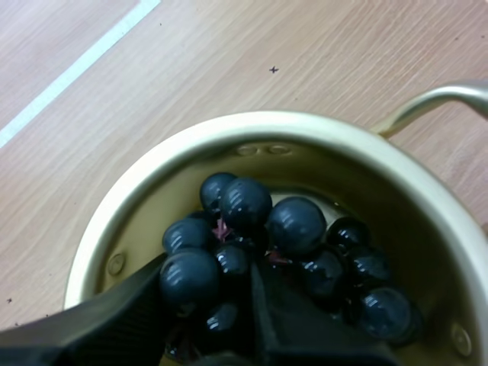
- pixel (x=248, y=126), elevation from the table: 7.3 cm
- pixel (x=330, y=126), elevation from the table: 7.4 cm
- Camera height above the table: 18.3 cm
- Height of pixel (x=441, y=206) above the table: 7.5 cm
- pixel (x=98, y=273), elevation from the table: 6.8 cm
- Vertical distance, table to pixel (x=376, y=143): 7.5 cm
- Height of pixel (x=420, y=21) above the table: 0.0 cm
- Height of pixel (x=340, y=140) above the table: 7.4 cm
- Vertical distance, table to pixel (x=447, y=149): 0.0 cm
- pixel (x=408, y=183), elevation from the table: 7.4 cm
